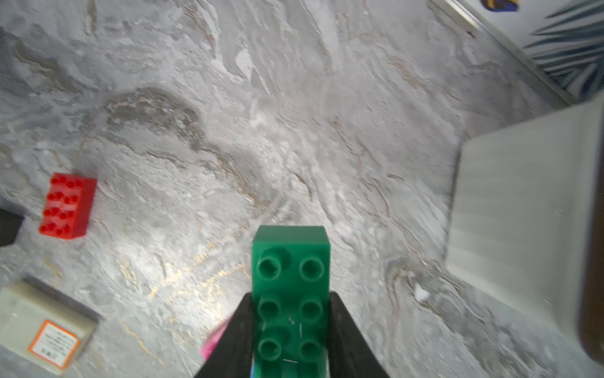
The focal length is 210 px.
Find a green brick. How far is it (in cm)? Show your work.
Location: (290, 249)
Opposite edges: (253, 301), (328, 301)
Size in pixels = 328 - 253 = 75 px
Real size ≈ 2.9 cm
Depth = focal length × real size / size in pixels = 210 × 2.9 / 75 = 8.1 cm
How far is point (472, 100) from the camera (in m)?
0.293
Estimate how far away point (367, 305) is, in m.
0.273
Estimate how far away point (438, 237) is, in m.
0.284
